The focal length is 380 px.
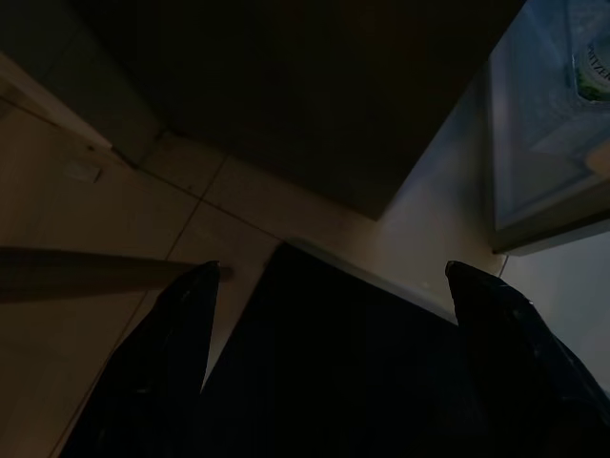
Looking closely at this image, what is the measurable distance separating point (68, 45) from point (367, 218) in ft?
1.872

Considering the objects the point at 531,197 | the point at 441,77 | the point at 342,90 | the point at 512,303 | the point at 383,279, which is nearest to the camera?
the point at 512,303

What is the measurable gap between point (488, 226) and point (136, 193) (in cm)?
73.1

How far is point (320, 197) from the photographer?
0.790 meters

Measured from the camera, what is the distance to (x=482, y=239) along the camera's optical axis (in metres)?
0.755

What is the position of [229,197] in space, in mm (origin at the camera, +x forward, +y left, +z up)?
(806, 161, 67)

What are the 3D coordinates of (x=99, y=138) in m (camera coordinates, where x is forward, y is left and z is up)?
(0.720, 0.391, 0.173)

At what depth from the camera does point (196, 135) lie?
2.607ft

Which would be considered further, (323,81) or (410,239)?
(410,239)

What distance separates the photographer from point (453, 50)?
0.280 meters

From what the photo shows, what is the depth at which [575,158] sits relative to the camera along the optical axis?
457 mm

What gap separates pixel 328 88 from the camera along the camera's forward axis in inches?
15.74

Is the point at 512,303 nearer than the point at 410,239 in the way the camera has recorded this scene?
Yes

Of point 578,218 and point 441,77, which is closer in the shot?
point 441,77

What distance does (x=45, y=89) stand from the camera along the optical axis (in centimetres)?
54.1

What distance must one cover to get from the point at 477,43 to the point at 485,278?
234 millimetres

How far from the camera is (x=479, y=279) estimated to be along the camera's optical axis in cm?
9.5

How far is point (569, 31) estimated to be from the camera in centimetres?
39.8

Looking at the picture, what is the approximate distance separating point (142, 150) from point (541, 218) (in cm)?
76.0

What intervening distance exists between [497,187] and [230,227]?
1.712 feet

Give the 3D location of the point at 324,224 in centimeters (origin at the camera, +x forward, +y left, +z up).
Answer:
(77.9, -3.9, 1.1)

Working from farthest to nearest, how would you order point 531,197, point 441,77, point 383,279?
point 383,279 > point 531,197 > point 441,77

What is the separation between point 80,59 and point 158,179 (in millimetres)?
300
